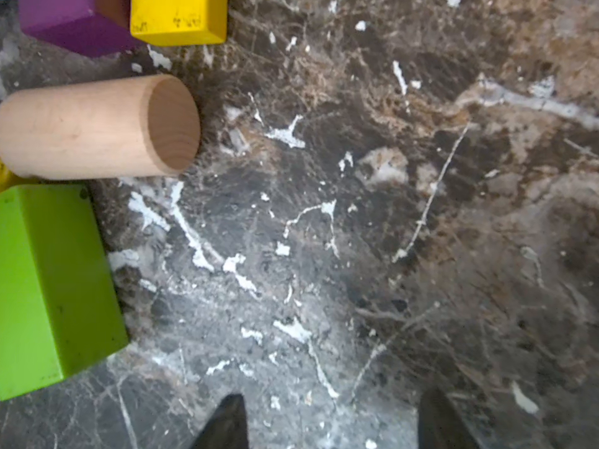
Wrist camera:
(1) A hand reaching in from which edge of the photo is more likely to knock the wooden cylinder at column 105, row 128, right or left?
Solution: left
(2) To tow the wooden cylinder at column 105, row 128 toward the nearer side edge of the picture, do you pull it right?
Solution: no
